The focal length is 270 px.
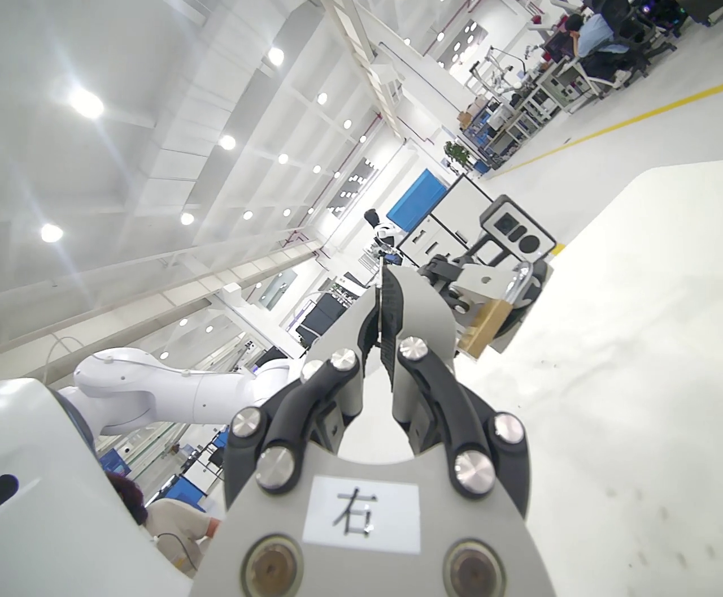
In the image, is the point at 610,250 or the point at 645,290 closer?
the point at 645,290

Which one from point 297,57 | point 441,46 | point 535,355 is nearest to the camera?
point 535,355

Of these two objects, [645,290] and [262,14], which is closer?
[645,290]

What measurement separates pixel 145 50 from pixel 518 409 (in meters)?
3.100

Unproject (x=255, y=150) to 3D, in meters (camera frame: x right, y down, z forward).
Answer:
(-1.405, -1.690, 3.590)

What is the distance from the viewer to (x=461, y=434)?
0.068 meters

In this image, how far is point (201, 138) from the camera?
9.291 ft

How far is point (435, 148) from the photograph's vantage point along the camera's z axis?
17.854 ft

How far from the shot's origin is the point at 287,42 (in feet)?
9.395

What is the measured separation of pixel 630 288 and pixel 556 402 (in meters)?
0.162

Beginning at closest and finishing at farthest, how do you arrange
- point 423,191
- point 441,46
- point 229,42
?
point 423,191 < point 229,42 < point 441,46

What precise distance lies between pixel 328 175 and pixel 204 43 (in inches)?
137.59

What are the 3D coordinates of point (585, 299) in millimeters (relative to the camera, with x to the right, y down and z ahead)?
(306, 31, 355)

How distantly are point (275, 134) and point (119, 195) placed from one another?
2029 millimetres

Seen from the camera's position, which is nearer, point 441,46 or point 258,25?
point 258,25

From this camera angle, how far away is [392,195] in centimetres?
561.4

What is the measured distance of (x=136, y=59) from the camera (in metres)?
1.914

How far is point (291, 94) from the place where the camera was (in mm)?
3417

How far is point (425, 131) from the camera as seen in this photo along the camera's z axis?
5.428 m

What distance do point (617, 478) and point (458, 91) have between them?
512.6 centimetres

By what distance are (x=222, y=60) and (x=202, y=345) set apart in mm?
4432

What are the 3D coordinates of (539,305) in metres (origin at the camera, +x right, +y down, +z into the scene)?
(0.294, 0.046, 0.434)

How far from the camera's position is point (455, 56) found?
4.966 metres
